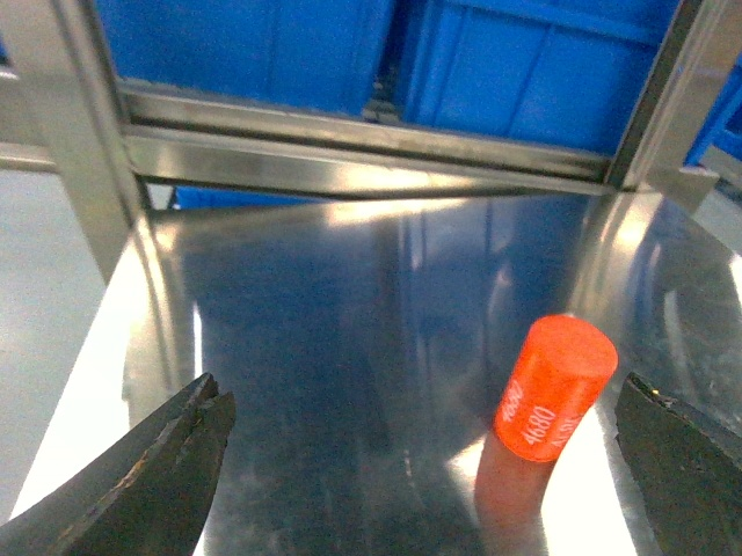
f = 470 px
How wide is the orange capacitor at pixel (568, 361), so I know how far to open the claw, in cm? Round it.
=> My estimate is 5cm.
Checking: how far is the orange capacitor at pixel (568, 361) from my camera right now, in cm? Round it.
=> Roughly 25cm from the viewpoint.
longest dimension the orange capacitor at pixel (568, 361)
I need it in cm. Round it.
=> 10cm.
